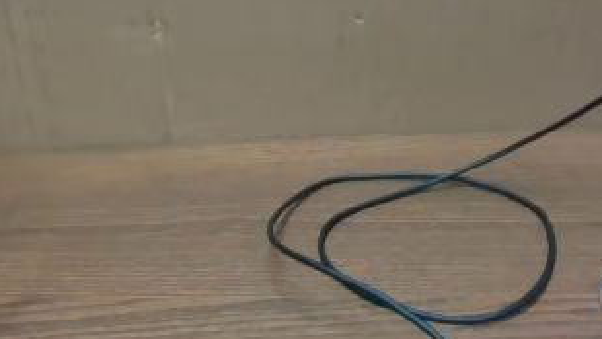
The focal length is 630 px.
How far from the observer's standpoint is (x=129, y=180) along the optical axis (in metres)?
0.570

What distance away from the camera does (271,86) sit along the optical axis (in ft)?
2.011

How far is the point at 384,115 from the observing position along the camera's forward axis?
620mm

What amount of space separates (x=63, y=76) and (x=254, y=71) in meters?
0.195

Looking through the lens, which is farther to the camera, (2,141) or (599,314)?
(2,141)

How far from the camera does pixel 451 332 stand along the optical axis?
37.1 cm

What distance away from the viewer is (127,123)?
63.6 centimetres

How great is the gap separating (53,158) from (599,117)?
52.8 cm

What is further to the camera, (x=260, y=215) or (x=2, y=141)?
(x=2, y=141)

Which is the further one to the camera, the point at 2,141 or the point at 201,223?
the point at 2,141

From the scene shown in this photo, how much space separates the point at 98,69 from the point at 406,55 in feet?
0.978

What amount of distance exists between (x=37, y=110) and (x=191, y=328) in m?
0.363

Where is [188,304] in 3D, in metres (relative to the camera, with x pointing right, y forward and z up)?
(-0.074, 0.403, -0.087)

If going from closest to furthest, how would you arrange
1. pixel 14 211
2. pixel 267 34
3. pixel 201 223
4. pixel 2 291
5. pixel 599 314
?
1. pixel 599 314
2. pixel 2 291
3. pixel 201 223
4. pixel 14 211
5. pixel 267 34

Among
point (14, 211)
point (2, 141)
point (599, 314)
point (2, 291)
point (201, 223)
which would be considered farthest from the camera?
point (2, 141)

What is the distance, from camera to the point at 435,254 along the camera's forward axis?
1.450ft

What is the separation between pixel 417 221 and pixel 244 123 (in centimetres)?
22.4

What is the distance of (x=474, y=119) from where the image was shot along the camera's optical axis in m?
0.618

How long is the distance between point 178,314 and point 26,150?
35.1 centimetres

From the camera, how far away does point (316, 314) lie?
390mm

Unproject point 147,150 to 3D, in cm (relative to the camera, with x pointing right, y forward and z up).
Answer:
(-15.6, 62.7, 1.9)

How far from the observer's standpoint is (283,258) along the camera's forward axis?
0.446 metres

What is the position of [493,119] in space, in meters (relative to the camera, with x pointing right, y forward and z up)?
(0.179, 0.618, 0.047)
